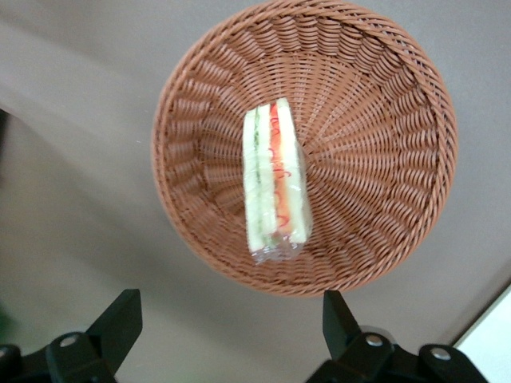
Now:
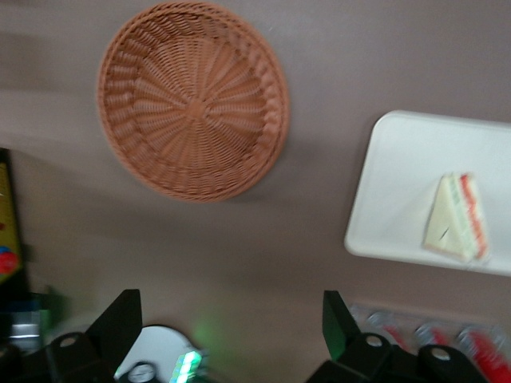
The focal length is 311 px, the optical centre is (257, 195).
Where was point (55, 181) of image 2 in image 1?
[55, 176]
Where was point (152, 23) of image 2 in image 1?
[290, 21]
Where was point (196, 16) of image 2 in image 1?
[363, 36]
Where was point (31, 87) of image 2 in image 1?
[71, 44]
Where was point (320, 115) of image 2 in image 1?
[458, 227]
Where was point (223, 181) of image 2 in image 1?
[291, 269]
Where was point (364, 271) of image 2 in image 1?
out of view
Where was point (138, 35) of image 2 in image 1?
[261, 31]
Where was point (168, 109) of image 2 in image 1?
hidden
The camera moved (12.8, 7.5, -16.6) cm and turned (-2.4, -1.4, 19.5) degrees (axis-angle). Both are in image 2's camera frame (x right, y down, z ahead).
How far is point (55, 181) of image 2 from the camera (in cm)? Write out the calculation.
Match in image 1: (55, 176)
Lens distortion: small
With the camera's turn undone = (55, 176) rotated by (2.4, 1.4, -19.5) degrees = (69, 230)
Shift in y = 230 − 181 = 49 px
Pixels from centre = 230 − 195 = 35 px
Depth = (focal length × move down − pixels from centre × move ahead) ÷ shift = (311 × 7.5 − 35 × (-16.6)) ÷ 49 = (2332.5 − (-581)) ÷ 49 = 2913.5 ÷ 49 = 59.5 cm
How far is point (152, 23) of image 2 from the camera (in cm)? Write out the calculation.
Match in image 1: (290, 21)
Lens distortion: small
With the camera's turn undone = (290, 21) rotated by (2.4, 1.4, -19.5) degrees = (235, 1)
Shift in x = 235 − 152 = 83 px
Pixels from centre = 235 − 257 = -22 px
Depth = (focal length × move right − pixels from centre × move ahead) ÷ shift = (311 × 12.8 − (-22) × (-16.6)) ÷ 83 = (3980.8 − 365.2) ÷ 83 = 3615.6 ÷ 83 = 43.6 cm
